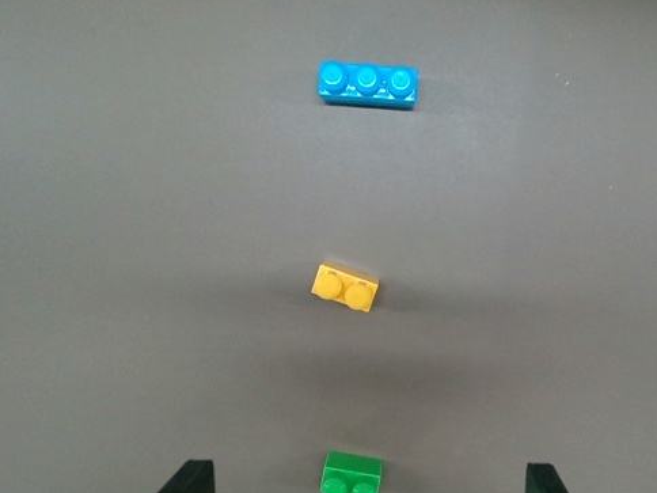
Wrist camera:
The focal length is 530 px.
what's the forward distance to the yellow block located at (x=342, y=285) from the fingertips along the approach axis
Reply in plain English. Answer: The yellow block located at (x=342, y=285) lies ahead of the gripper tips, along the gripper axis, by 369 millimeters.
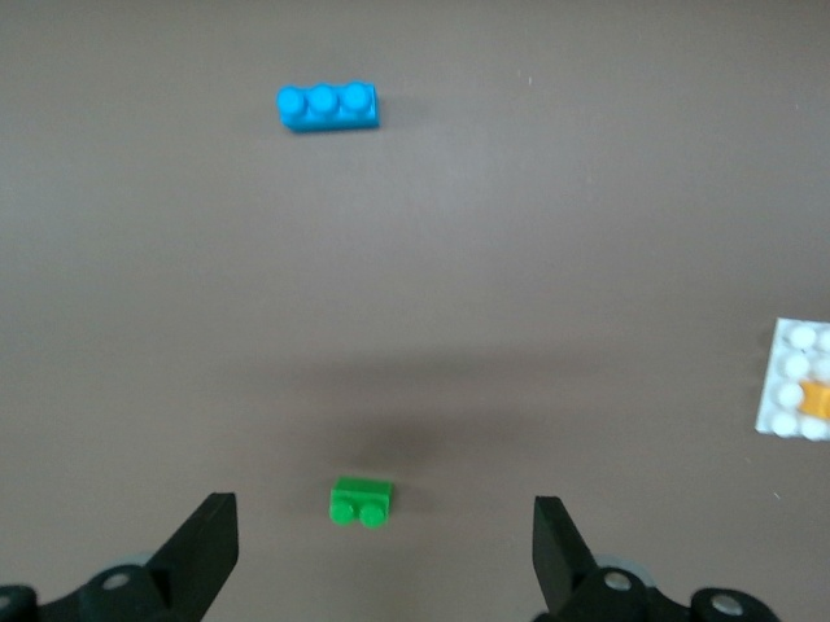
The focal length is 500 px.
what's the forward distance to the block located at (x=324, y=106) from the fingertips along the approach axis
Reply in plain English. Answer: The block located at (x=324, y=106) lies ahead of the gripper tips, along the gripper axis, by 338 millimeters.
